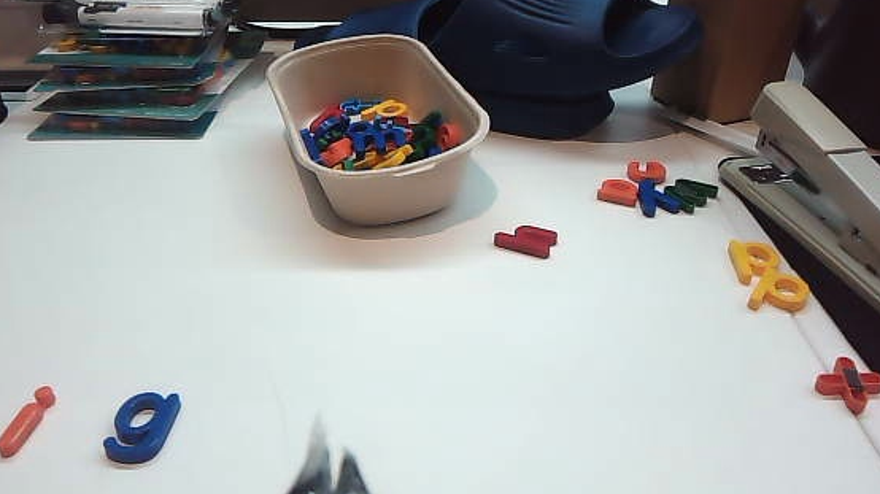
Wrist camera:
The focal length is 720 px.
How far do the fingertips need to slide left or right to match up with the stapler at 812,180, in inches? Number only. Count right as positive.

9.2

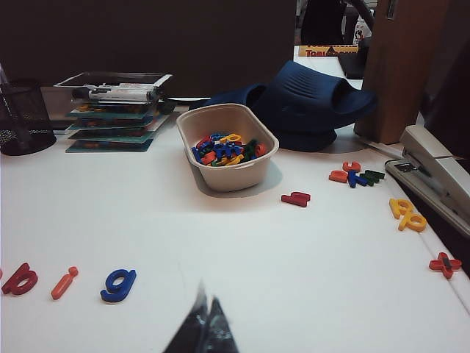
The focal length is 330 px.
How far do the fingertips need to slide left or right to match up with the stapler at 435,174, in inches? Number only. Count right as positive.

8.9

